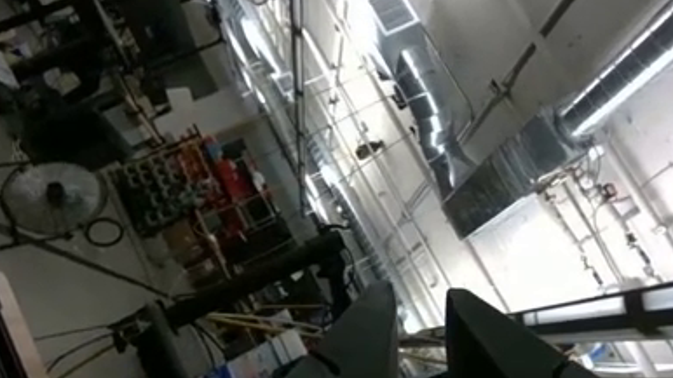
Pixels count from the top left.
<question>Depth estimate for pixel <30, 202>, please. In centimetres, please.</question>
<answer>About 314.2 centimetres.</answer>
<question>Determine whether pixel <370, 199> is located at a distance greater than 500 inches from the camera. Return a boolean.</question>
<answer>False</answer>
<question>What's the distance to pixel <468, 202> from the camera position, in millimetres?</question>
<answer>I'd estimate 3728 millimetres.</answer>
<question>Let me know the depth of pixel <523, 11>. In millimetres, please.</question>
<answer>It's about 2974 millimetres away.</answer>
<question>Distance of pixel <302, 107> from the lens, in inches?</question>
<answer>Its depth is about 208.5 inches.</answer>
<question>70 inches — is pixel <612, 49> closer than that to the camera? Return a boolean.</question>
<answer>False</answer>
